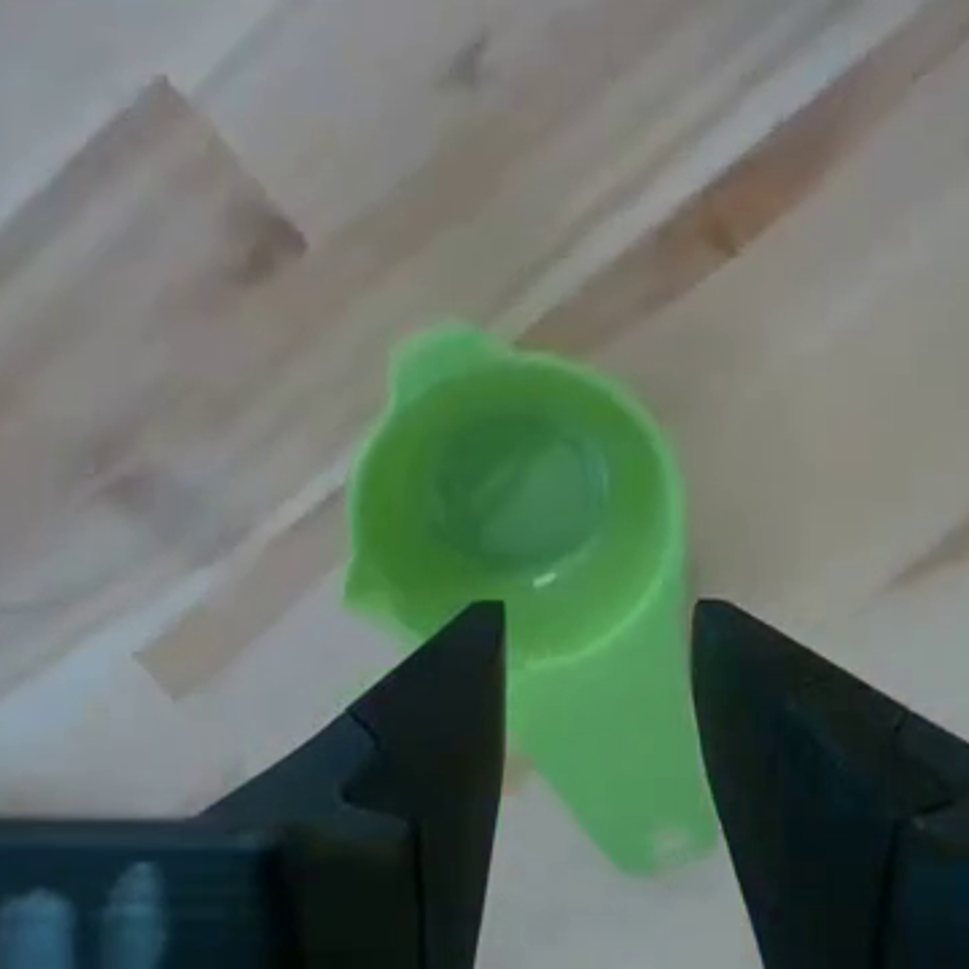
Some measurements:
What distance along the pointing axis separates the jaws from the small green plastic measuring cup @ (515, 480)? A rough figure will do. 3 inches
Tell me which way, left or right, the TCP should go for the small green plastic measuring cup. Left
